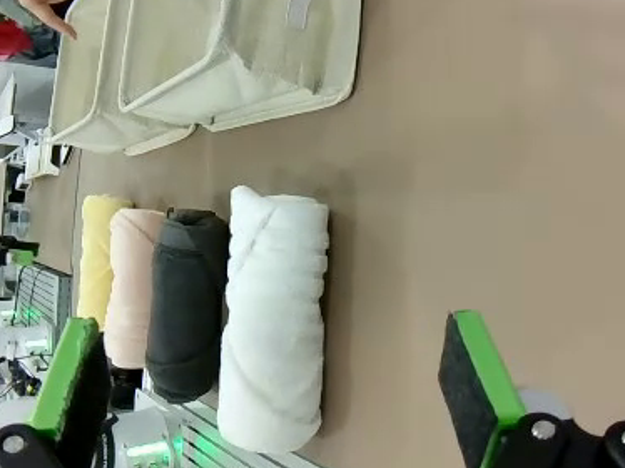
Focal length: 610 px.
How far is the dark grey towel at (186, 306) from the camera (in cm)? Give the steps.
Actual size ≈ 21.0 cm
Edge pixels: (180, 402), (193, 210)
Size in the image = √((193 - 180)² + (402 - 210)²) = 192 px
Distance = focal length · actual size / size in the image = 610 · 21.0 / 192 = 66.7 cm
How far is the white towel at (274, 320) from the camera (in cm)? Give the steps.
Actual size ≈ 20.9 cm
Edge pixels: (267, 452), (281, 195)
Size in the image = √((281 - 267)² + (452 - 195)²) = 257 px
Distance = focal length · actual size / size in the image = 610 · 20.9 / 257 = 49.6 cm
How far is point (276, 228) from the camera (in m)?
0.47
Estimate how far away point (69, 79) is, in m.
0.93
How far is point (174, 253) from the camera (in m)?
0.62
